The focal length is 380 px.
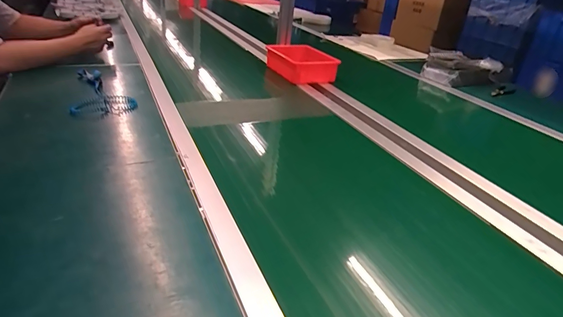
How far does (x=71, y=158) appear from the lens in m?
0.700

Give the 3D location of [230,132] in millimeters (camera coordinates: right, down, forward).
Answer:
(-112, -56, 840)

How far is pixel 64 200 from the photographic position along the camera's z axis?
58.9 cm

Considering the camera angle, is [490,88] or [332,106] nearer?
[332,106]

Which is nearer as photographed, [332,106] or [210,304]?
[210,304]

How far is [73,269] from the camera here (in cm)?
46.4

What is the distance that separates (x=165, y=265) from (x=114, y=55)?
1167 mm

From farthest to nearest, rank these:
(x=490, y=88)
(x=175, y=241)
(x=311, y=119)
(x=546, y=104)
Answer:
(x=546, y=104)
(x=490, y=88)
(x=311, y=119)
(x=175, y=241)

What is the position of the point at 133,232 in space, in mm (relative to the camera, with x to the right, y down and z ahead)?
(-206, 103, 533)

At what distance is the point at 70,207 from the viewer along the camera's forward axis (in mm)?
571

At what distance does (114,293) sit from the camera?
17.41 inches

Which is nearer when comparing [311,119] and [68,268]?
[68,268]

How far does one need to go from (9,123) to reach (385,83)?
4.394 ft

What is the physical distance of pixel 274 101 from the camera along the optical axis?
1088 mm

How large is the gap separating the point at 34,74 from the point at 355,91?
3.982 feet

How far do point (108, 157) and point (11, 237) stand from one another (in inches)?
8.76

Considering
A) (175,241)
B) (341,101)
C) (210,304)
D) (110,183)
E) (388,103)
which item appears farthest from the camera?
(388,103)

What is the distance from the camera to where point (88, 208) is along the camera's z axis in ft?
1.888

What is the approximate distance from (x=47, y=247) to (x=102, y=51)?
3.300 ft

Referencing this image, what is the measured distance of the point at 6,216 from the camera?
551mm

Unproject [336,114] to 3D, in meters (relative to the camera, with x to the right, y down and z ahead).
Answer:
(0.146, -0.118, 1.016)

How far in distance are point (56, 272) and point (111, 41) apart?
1101mm

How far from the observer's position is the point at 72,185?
0.630 metres
